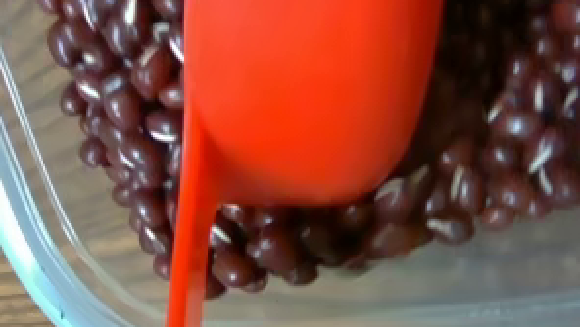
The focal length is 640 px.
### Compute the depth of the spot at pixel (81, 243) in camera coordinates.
Roughly 8.3in.

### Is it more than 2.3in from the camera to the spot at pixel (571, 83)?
yep

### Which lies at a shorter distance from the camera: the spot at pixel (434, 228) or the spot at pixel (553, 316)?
The nearer one is the spot at pixel (434, 228).

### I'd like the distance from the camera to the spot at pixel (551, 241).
5.5in, roughly.

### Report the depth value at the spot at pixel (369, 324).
Roughly 6.5in from the viewpoint.

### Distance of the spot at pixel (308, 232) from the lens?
Estimated at 4.5in.

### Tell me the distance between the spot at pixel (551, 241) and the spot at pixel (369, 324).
approx 1.9in

